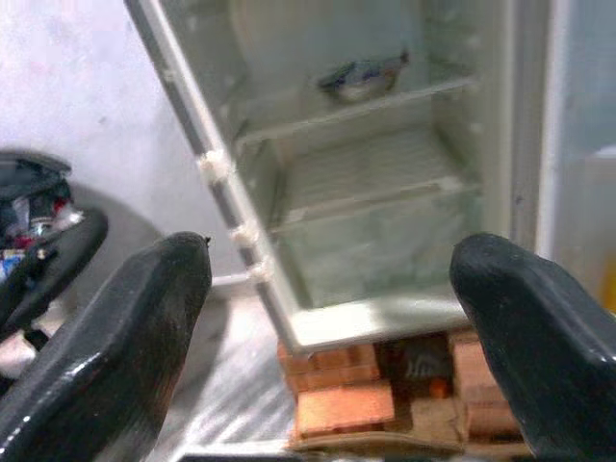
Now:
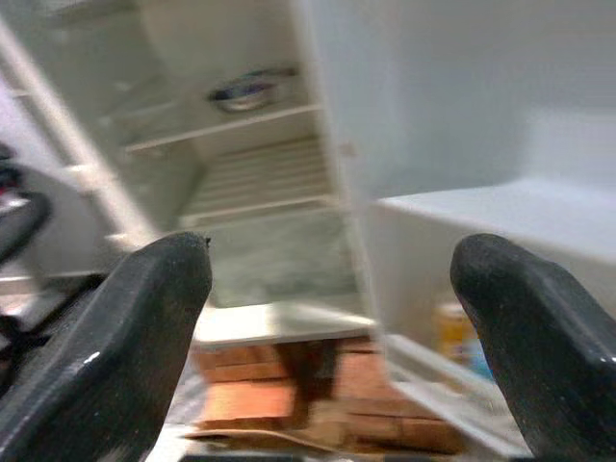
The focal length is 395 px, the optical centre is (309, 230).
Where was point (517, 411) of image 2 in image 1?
on the gripper
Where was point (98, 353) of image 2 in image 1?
on the gripper
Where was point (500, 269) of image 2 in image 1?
on the gripper
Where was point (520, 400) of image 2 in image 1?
on the gripper
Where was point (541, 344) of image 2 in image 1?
on the gripper
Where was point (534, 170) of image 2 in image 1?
out of view
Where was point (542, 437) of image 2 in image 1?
on the gripper
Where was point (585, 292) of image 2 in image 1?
on the gripper
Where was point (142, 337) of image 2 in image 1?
on the gripper
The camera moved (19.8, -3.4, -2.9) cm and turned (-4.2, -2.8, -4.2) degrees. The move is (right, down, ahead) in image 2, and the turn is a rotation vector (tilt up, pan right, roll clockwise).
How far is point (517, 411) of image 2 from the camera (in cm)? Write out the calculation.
Same point in image 1: it moves with the camera, so can't triangulate
Estimated depth ≈ 7.7 cm
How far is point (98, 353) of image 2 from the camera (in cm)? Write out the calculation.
Same point in image 1: it moves with the camera, so can't triangulate
Estimated depth ≈ 5.6 cm
